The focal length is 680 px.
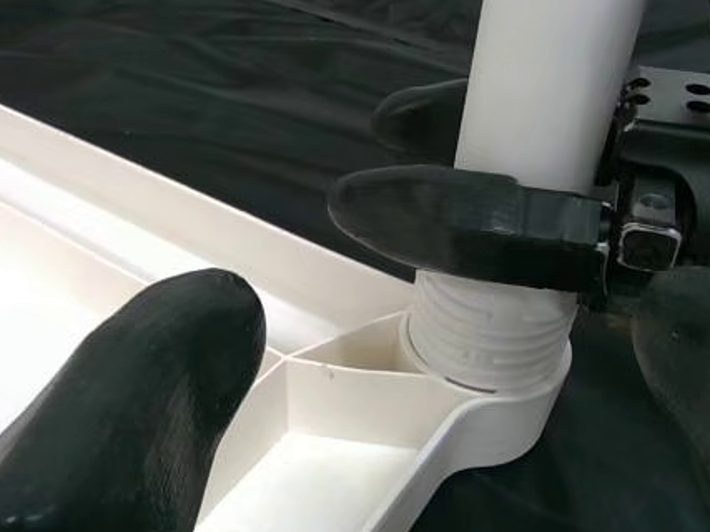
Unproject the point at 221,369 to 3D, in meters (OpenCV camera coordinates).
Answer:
(-0.016, 0.013, 0.086)

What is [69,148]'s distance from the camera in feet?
1.10

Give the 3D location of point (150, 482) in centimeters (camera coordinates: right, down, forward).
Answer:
(-1.9, 2.0, 6.5)

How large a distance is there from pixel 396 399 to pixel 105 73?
383mm

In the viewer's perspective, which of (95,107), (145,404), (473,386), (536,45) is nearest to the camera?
(145,404)

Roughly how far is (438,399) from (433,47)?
0.43 meters

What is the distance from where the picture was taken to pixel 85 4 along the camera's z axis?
58.7 centimetres

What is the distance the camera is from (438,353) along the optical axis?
21.4 centimetres

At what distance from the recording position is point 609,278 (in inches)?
6.15

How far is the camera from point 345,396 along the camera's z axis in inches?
8.87

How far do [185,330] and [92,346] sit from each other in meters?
0.01

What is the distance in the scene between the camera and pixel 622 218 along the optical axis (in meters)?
0.15

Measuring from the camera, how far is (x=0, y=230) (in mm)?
292

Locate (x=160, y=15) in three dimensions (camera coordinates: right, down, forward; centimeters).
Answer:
(-16.9, -21.9, 59.4)

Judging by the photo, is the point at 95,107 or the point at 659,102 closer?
the point at 659,102

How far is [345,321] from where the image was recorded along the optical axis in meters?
0.27

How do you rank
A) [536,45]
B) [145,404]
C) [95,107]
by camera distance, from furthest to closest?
[95,107] > [536,45] > [145,404]

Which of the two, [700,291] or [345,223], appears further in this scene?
[345,223]

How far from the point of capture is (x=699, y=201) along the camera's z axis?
0.467 feet

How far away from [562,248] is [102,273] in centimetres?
17.9

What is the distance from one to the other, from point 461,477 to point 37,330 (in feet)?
0.56

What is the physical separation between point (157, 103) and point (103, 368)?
0.43 metres

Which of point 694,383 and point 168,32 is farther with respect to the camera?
point 168,32
